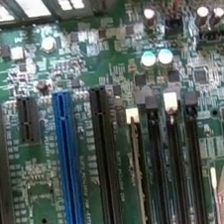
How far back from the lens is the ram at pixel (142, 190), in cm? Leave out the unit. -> 21.1
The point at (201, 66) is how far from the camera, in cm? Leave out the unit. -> 22.1
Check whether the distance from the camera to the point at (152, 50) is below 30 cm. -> Yep
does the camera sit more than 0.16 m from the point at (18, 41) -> Yep
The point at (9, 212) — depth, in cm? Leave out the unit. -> 21.7
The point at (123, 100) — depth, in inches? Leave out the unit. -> 8.8
